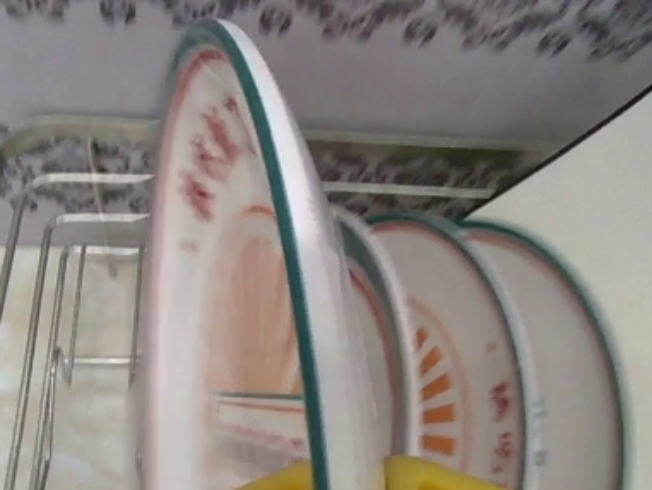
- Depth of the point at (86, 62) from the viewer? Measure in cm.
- Looks like 27.2 centimeters.
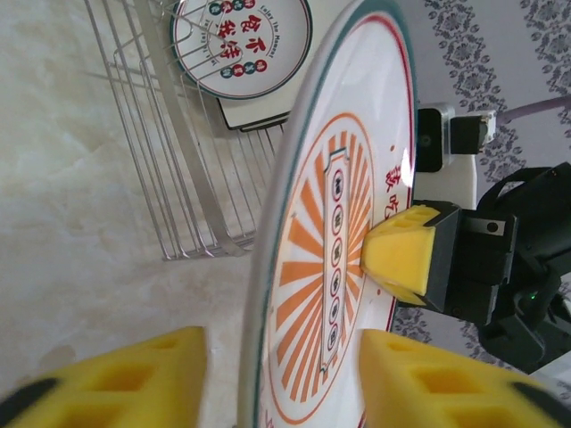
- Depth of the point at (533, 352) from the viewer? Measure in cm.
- Looks like 26.5 centimeters.
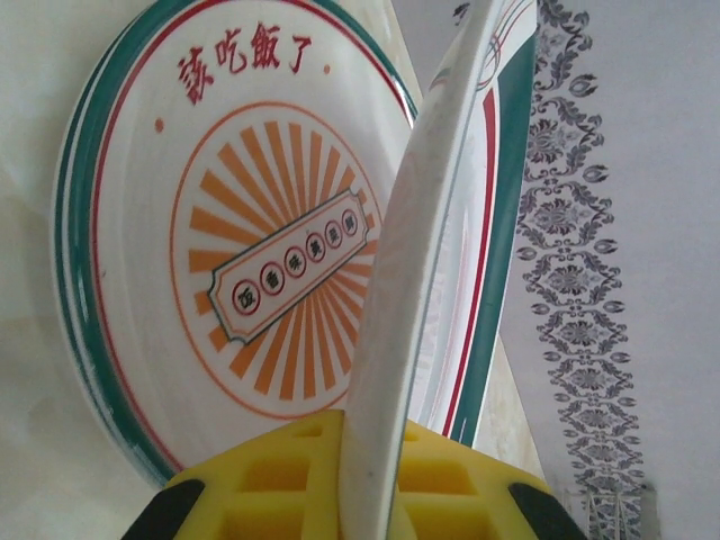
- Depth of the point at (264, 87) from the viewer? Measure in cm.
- Looks like 16.4 centimeters.
